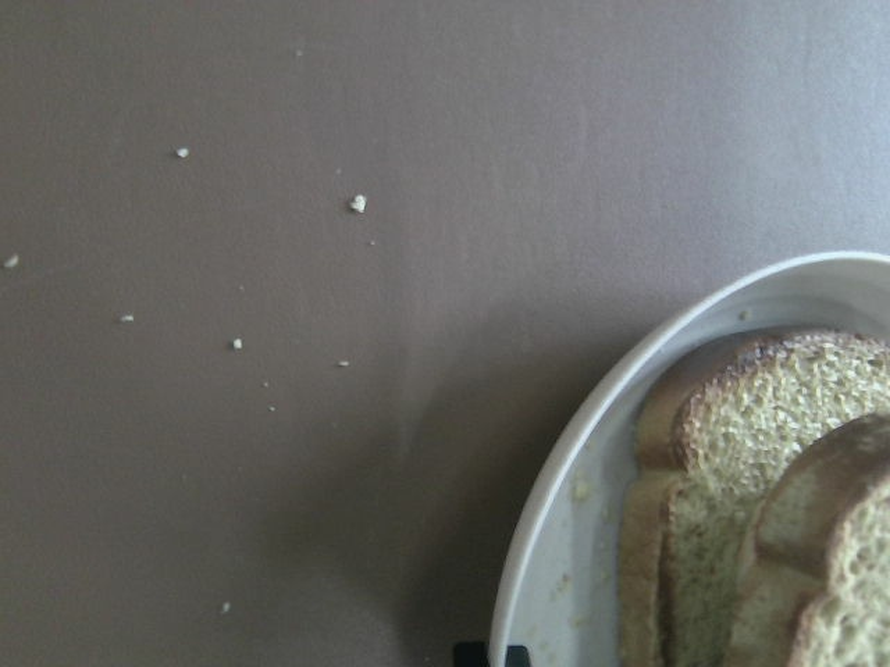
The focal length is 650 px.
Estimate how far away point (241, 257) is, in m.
0.150
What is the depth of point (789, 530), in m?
0.140
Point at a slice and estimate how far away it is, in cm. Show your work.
Location: (727, 417)
Edges: (622, 619), (818, 329)
Apparent size = √((818 - 622)² + (619 - 329)²) = 350 px
Actual size ≈ 9.1 cm
Depth = focal length · actual size / apparent size = 650 · 9.1 / 350 = 16.9 cm
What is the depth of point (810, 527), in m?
0.136
